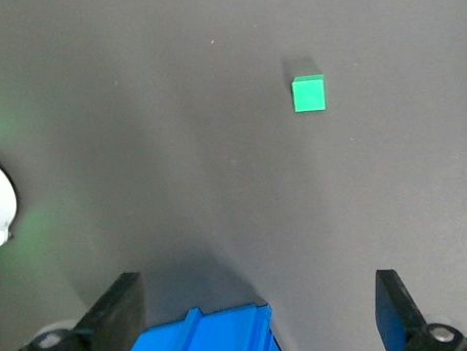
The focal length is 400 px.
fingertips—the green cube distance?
Roughly 34.7cm.

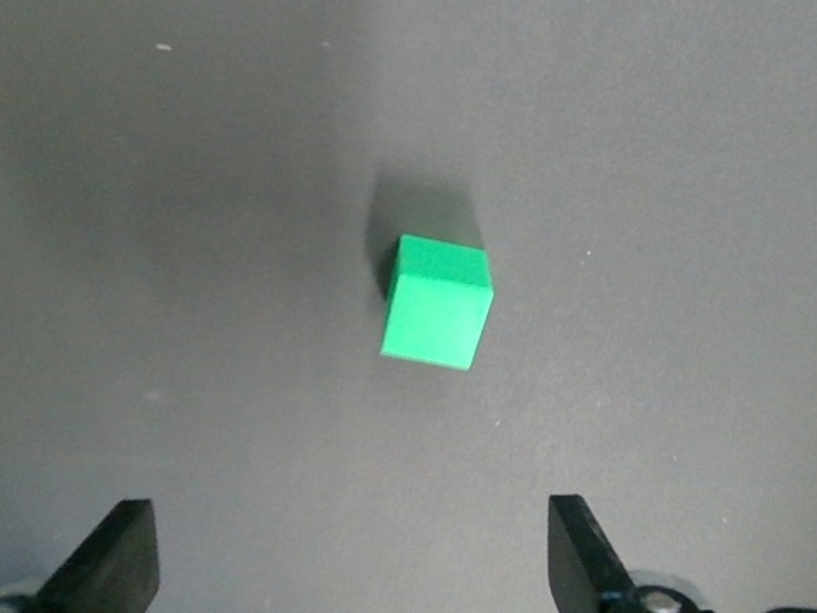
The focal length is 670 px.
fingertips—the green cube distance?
Roughly 10.3cm.

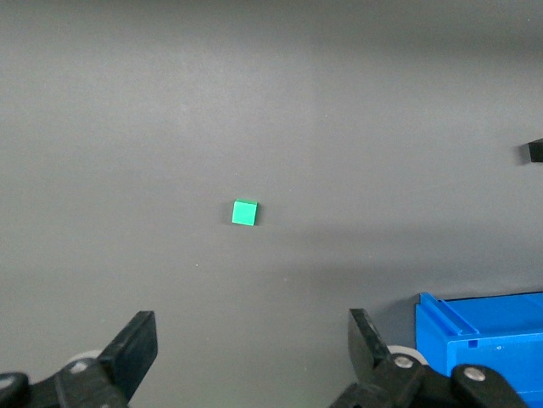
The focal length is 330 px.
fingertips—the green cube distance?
Roughly 39.6cm.

